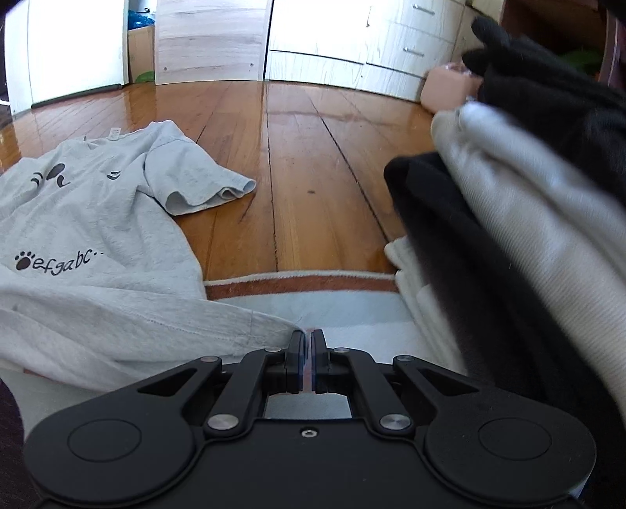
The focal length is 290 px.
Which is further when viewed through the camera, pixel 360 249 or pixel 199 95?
pixel 199 95

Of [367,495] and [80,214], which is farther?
[80,214]

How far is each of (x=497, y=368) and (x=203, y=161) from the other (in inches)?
16.94

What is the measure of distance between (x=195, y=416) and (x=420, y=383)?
0.060 meters

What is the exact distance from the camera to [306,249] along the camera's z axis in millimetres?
326

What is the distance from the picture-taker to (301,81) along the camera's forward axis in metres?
1.041

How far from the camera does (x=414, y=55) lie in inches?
39.06

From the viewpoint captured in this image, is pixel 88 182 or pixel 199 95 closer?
pixel 88 182

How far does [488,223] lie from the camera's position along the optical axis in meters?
0.171

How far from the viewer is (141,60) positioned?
870mm

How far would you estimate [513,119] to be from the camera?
5.50 inches

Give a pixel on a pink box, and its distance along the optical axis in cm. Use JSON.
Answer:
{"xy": [446, 92], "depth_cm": 90.0}

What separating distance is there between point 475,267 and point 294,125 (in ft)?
1.844

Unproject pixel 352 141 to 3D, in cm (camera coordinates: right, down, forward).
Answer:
(9.5, -28.5, 58.4)

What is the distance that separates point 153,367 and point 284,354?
0.358ft

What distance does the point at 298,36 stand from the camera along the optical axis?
90.7cm

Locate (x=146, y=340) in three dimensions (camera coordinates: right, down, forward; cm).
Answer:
(-10.0, 4.0, 16.0)

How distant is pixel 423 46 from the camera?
3.152 ft
